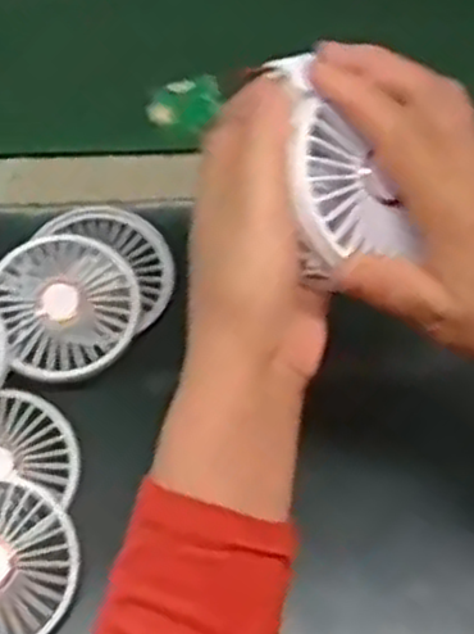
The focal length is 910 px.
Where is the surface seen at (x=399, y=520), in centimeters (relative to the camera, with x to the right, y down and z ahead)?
(8.7, 11.0, 50.7)

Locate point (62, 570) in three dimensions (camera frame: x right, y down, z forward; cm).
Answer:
(-8.9, 12.8, 45.9)

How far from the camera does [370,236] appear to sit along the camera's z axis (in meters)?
0.382

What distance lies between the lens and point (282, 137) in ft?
1.209

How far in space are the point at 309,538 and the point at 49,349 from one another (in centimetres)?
17.5

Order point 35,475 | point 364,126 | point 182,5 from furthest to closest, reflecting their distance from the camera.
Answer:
point 182,5
point 35,475
point 364,126

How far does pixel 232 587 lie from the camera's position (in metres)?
0.360

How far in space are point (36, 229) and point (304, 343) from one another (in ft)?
0.785

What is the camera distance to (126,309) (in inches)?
20.34

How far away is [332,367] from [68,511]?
6.42 inches

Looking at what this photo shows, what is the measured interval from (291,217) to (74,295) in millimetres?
188

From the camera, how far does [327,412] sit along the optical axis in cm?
51.3

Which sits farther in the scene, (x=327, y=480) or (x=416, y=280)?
(x=327, y=480)

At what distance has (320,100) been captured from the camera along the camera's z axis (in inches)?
14.69

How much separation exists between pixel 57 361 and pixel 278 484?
18.1 centimetres

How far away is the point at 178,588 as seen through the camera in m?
0.351

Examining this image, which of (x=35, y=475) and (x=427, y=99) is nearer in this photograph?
(x=427, y=99)

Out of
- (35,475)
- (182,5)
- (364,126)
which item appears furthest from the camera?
(182,5)

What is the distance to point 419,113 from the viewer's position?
384mm

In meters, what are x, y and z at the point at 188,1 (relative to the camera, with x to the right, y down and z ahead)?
(-0.036, -0.233, 0.664)

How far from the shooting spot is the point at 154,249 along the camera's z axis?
550 mm

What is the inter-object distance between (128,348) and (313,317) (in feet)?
0.560

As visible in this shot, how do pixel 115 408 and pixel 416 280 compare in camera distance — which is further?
pixel 115 408
